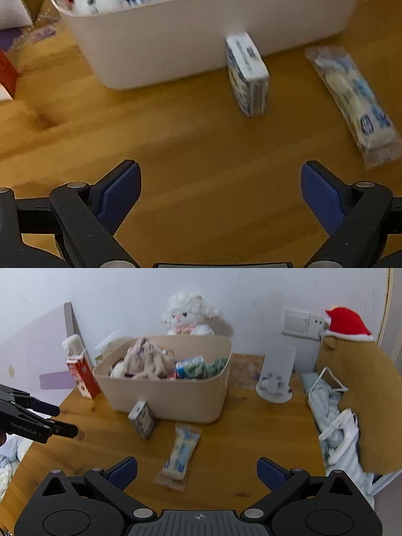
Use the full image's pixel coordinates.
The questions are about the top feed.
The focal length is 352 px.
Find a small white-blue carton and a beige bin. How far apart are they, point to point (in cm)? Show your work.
Small white-blue carton: pixel (247, 76), depth ≈ 27.9 cm
Beige bin: pixel (204, 38), depth ≈ 29.9 cm
Offset in the image plane ≈ 4.8 cm
Depth offset = 29.9 - 27.9 = 2.0 cm
Distance = √(offset in the image plane² + depth offset²) = √(4.8² + 2.0²) = 5.2 cm
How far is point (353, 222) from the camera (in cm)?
7.6
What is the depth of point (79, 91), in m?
0.346
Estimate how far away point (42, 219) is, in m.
0.082
